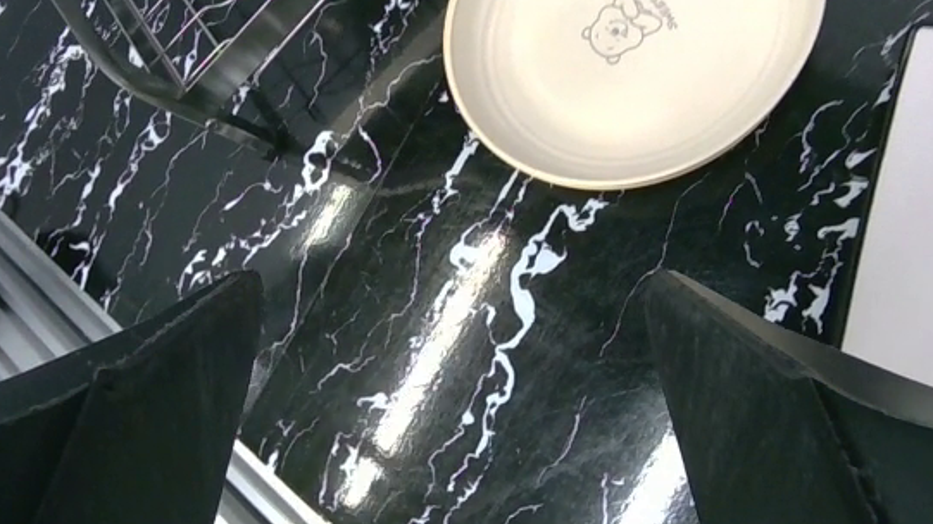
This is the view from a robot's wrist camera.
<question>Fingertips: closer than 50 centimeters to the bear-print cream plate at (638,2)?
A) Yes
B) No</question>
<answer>A</answer>
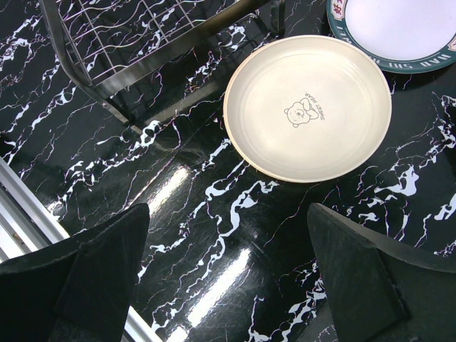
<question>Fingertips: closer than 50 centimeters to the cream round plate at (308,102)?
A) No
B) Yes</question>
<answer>B</answer>
